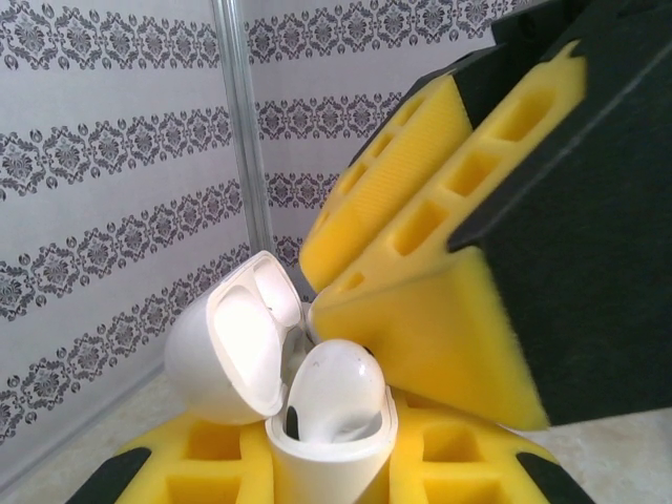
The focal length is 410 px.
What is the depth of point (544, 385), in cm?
5.8
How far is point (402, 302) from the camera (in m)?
0.061
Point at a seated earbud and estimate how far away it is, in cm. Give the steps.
Position in the image: (337, 393)
Edges: (291, 387), (384, 398)
Apparent size = sqrt((384 - 291)^2 + (398 - 387)^2) = 94 px
True size ≈ 1.5 cm
Depth = focal length * true size / apparent size = 410 * 1.5 / 94 = 6.5 cm
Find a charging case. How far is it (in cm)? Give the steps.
Position in the image: (238, 366)
Edges: (203, 295), (282, 399)
Apparent size = sqrt((282 - 203)^2 + (399 - 295)^2) = 131 px
True size ≈ 2.1 cm
Depth = focal length * true size / apparent size = 410 * 2.1 / 131 = 6.6 cm
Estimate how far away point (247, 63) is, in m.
0.747
